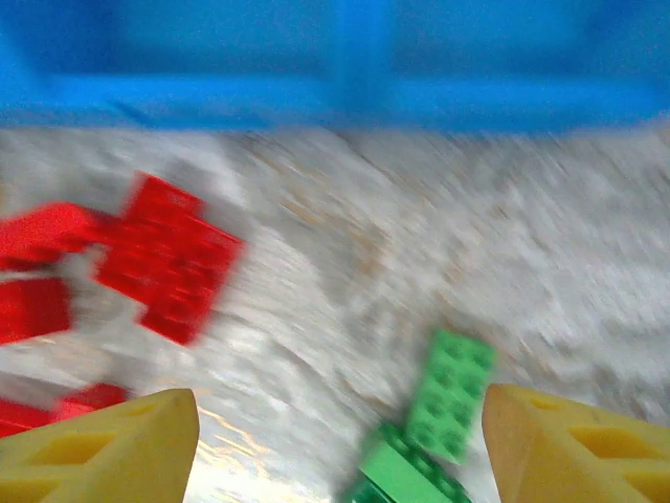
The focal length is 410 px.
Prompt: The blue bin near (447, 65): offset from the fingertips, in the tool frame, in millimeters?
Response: The TCP reaches the blue bin near (447, 65) after a tool-frame translation of 66 millimeters to the right, 69 millimeters up and 197 millimeters forward.

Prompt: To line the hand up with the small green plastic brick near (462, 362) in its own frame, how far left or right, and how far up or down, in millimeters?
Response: It's 67 millimeters to the right and 76 millimeters down.

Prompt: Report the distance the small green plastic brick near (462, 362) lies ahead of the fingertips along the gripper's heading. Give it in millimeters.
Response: 104 millimeters or so.

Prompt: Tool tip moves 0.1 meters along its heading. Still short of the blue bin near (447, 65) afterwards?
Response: yes

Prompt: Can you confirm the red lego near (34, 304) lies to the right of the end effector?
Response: no

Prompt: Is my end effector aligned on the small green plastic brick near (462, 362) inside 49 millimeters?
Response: no

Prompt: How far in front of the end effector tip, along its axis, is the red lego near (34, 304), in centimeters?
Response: 10.9 centimeters in the pointing direction.

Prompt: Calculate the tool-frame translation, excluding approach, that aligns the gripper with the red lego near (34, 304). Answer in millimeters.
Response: To line the gripper up with the red lego near (34, 304) in its own frame, it should move 157 millimeters to the left and 42 millimeters down.

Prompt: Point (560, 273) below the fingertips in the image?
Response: No.

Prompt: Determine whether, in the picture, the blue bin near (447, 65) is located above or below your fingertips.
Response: In the picture, the blue bin near (447, 65) is above the fingertips.

